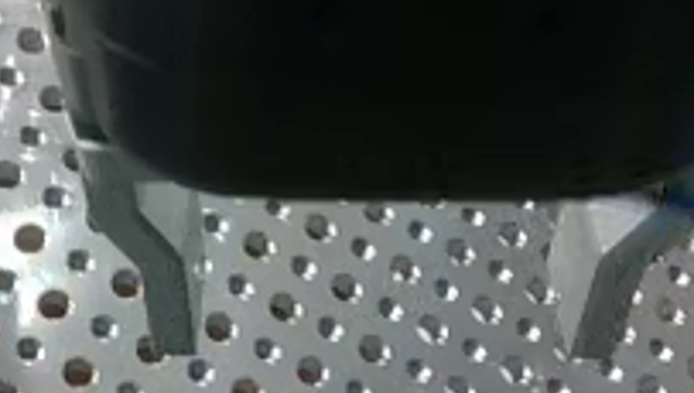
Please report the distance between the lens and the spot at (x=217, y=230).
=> 29.9 centimetres
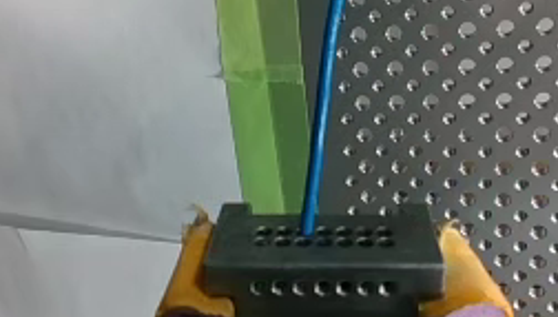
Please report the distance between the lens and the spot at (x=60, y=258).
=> 50.8 centimetres
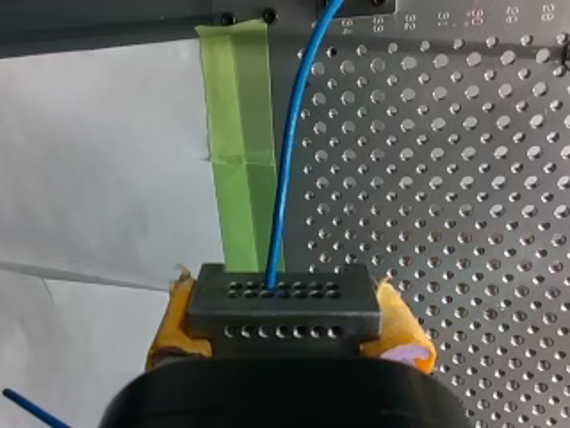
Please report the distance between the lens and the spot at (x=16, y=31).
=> 42.3 centimetres
